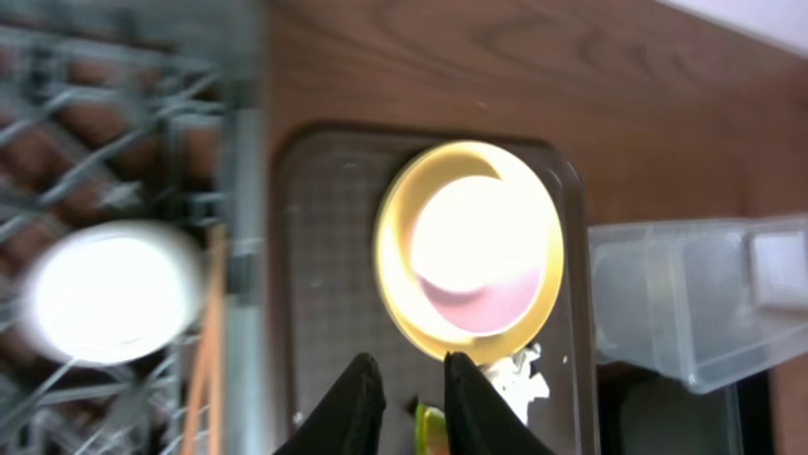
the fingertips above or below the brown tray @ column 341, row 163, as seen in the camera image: below
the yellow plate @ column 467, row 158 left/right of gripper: right
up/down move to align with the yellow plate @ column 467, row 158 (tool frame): down by 1.1 inches
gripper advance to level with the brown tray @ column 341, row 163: 9.2 inches
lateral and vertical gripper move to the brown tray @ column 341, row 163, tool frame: left by 2.0 inches and down by 0.9 inches
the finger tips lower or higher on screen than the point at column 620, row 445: higher
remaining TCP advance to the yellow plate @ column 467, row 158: 10.6 inches
